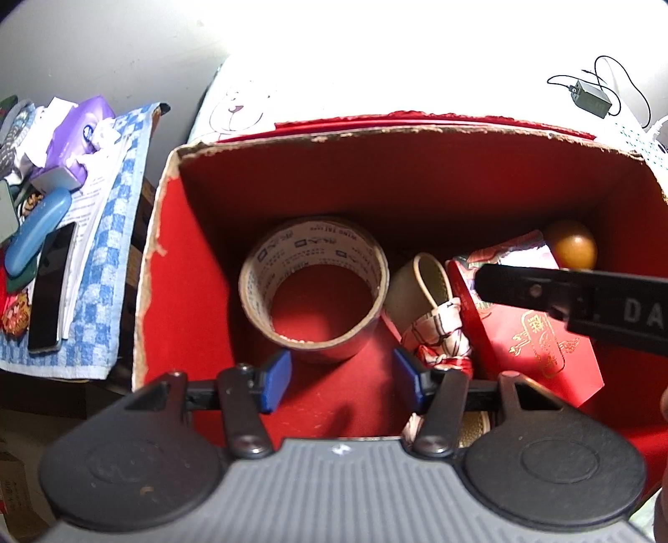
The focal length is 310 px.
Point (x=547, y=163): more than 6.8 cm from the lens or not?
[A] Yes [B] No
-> [A]
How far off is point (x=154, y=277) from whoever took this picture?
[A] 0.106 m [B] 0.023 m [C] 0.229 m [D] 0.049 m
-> [A]
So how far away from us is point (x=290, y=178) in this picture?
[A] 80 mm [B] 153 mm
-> [B]
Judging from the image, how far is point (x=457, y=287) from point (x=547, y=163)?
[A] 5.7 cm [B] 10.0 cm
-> [B]
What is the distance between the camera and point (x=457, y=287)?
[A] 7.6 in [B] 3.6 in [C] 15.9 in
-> [A]
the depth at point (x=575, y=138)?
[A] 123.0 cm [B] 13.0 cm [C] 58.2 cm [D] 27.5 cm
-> [B]
